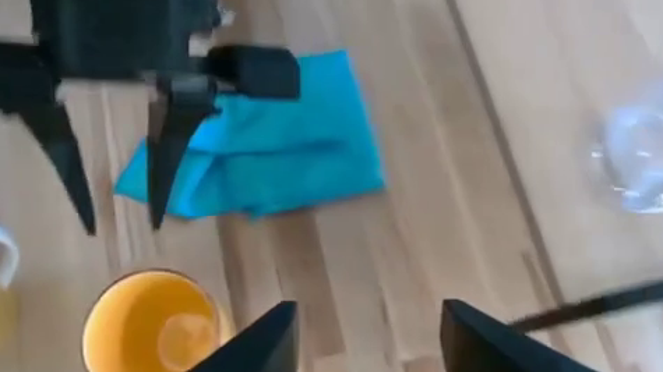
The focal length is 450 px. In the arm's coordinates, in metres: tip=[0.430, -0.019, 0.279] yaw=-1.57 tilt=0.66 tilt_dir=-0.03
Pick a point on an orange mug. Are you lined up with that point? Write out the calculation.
Orange mug: at (150, 330)
Spot straight below the gripper: (338, 365)
Gap right in the image ~ -0.152 m
Gap up in the image ~ 0.025 m
Image right, in the arm's axes = (cos(yaw), sin(yaw)) = (cos(-1.57), sin(-1.57)) = (0.001, -1.000)
Image up, in the arm's axes = (-sin(yaw), cos(yaw)) = (1.000, 0.001)
Move = gap right * image right + gap up * image up = -0.152 * (0.001, -1.000) + 0.025 * (1.000, 0.001) = (0.025, 0.152) m
Goal = tip + move = (0.430, -0.019) + (0.025, 0.152) = (0.455, 0.133) m
Distance to move = sqrt(0.025**2 + 0.152**2) = 0.154 m
Lined up (within 0.02 m)? 0.154 >= 0.02, so no
